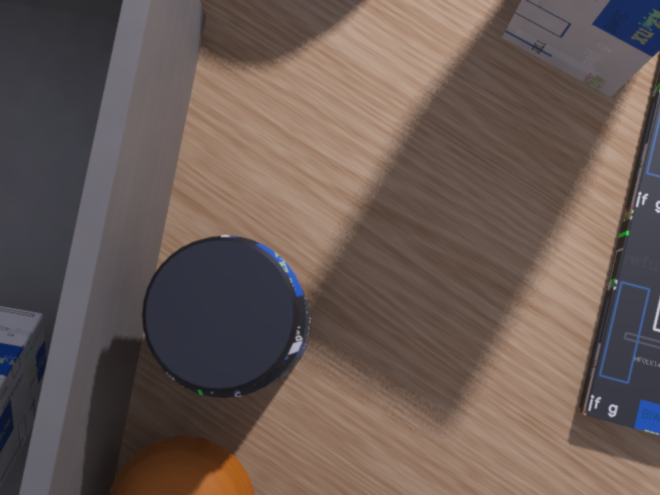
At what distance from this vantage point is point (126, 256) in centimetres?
42.9

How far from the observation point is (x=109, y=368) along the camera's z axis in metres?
0.43

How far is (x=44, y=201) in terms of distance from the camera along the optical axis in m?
0.50

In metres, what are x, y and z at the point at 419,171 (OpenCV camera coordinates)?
(0.050, -0.042, 0.506)

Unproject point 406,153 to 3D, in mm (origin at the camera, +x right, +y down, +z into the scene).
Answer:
(42, -52, 508)

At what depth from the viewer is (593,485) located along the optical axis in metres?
0.49

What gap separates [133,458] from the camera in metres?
0.45

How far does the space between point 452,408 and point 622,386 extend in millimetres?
88

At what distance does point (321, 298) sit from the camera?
0.50 meters

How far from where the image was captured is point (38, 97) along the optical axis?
20.06 inches

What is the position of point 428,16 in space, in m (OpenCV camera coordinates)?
(0.056, -0.130, 0.517)

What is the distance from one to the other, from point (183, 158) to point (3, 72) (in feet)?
0.37

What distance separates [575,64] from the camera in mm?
495

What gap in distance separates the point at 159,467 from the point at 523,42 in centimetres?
29.4

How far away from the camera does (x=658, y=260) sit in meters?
0.48
